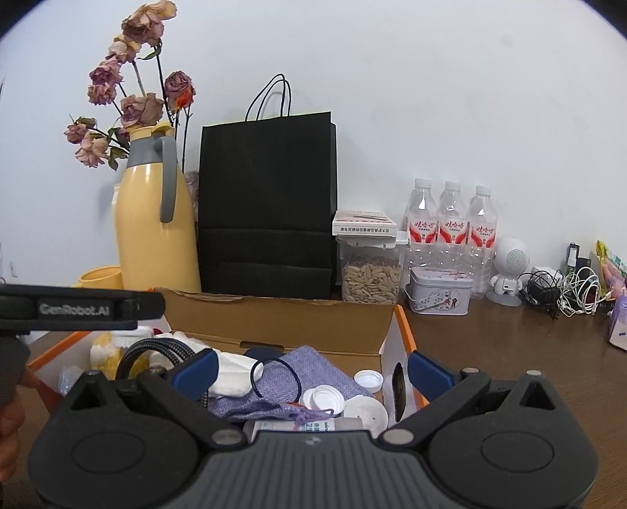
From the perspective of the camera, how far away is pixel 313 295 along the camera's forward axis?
506 mm

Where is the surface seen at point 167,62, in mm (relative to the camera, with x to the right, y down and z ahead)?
(-374, -562, 511)

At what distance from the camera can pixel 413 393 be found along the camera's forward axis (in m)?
0.190

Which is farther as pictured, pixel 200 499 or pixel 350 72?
pixel 350 72

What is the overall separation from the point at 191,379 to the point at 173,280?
1.178 ft

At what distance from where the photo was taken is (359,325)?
0.333 metres

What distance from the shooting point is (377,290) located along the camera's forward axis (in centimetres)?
47.3

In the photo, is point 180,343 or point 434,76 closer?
point 180,343

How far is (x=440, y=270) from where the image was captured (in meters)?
0.494

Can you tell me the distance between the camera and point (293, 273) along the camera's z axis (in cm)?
50.4

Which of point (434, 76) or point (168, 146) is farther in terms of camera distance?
point (434, 76)

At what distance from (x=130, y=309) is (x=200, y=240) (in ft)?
1.358

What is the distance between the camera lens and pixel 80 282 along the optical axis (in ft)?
1.268

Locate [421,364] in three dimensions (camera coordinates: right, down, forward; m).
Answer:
(0.046, 0.035, 0.117)

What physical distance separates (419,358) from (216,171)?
0.490 metres

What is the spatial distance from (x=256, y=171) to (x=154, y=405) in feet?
1.531

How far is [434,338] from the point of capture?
1.267ft

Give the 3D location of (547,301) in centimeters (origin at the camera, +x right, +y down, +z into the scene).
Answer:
(48.0, 3.9, 45.9)

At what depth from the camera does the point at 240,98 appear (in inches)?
20.81

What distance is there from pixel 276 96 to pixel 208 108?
0.535ft

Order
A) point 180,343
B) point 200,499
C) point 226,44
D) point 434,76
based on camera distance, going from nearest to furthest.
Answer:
point 200,499 < point 180,343 < point 434,76 < point 226,44

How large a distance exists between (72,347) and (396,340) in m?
0.335

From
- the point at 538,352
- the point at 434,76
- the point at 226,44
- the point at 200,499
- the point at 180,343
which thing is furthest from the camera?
the point at 226,44
